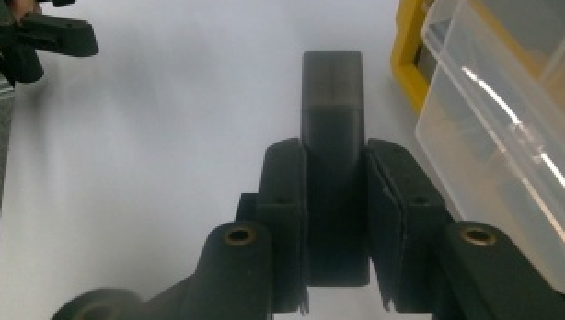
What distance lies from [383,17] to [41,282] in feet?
1.275

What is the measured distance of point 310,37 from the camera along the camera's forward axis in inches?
16.02

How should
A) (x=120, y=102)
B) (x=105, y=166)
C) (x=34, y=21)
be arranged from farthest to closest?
(x=120, y=102) → (x=105, y=166) → (x=34, y=21)

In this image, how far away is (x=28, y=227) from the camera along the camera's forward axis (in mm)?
305

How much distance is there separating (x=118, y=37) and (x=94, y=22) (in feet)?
0.126

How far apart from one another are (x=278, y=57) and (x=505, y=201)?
27.8 centimetres

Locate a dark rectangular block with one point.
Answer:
(332, 111)

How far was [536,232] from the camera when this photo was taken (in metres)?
0.151

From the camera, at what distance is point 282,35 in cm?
41.0

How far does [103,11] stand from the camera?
0.437 meters

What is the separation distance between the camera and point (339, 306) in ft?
0.874

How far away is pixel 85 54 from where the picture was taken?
259mm

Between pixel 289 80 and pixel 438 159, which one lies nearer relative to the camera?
pixel 438 159

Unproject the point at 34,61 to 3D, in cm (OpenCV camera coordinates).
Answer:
(-21.4, -8.5, 34.9)

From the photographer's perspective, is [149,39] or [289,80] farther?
[149,39]

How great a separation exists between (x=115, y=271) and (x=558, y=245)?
0.867 ft

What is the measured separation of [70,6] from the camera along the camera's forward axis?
44.3 cm

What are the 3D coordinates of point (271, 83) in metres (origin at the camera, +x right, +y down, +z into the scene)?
(-0.010, -0.072, 0.374)
